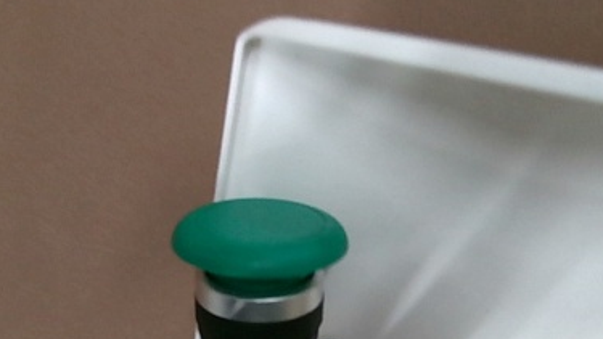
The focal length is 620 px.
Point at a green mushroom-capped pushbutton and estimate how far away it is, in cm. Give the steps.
Pixel: (258, 248)
Endpoints: (174, 247), (346, 247)
Apparent size = 346 - 174 = 172 px
Real size ≈ 3.7 cm
Depth = focal length × real size / apparent size = 620 × 3.7 / 172 = 13.3 cm
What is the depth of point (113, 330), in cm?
27.0
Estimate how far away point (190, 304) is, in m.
0.264
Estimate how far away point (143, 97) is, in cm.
23.6
